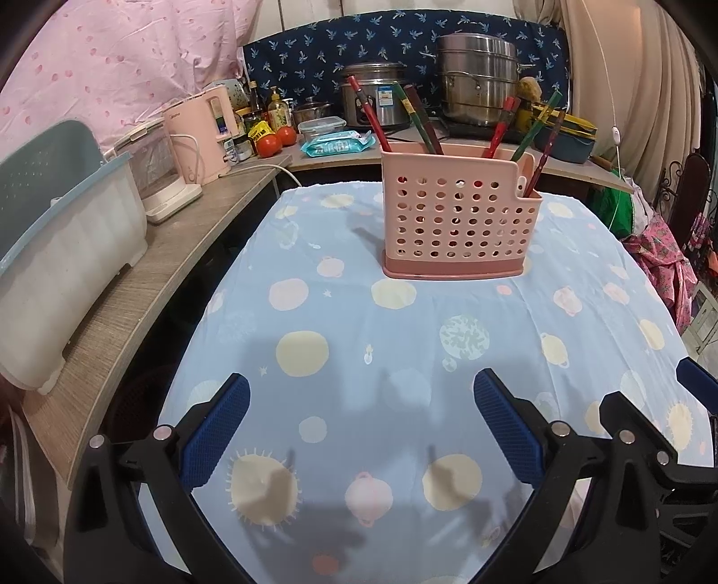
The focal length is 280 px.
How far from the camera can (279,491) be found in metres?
0.17

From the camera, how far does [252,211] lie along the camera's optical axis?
56.8cm

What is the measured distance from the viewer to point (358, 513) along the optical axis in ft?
0.50

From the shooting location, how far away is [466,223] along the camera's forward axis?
0.27m

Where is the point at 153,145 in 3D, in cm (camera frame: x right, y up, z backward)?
(-54.2, 38.4, -49.8)

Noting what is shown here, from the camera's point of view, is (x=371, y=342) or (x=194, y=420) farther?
(x=371, y=342)

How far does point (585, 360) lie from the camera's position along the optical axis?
0.21 m

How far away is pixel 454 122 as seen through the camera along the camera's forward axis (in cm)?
74.6

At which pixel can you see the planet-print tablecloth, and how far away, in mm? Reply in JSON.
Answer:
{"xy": [404, 342], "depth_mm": 260}

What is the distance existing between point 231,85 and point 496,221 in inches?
49.02

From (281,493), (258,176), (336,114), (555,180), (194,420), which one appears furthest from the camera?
(336,114)

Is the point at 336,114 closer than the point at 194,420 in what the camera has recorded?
No

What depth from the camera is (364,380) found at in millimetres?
235

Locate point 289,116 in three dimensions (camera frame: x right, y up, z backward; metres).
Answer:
(-0.285, 0.708, -0.930)

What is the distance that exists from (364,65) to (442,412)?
0.98 meters

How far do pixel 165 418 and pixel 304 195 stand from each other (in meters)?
0.45

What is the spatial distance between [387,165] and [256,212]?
43.4 cm

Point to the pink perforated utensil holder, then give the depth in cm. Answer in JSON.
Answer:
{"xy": [458, 220], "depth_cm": 27.3}

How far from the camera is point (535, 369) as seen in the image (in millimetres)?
217
